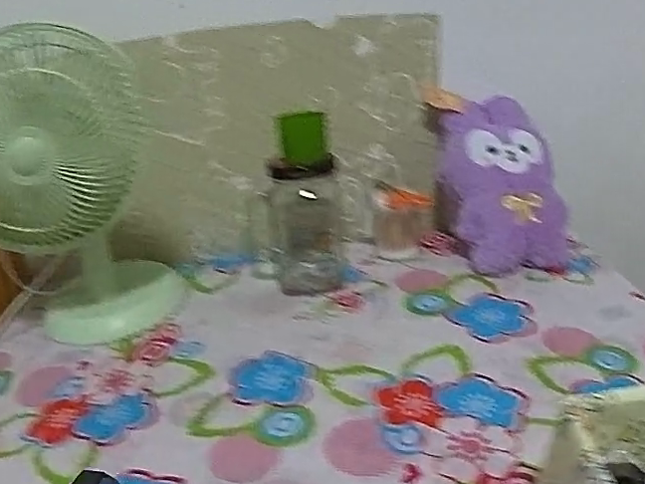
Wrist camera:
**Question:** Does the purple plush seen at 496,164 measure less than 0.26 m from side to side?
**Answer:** yes

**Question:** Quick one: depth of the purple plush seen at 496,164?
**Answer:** 66.5 cm or so.

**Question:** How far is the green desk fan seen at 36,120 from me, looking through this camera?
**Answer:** Roughly 43.7 cm.

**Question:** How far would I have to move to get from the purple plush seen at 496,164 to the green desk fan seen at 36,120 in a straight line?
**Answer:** It's about 47.4 cm.

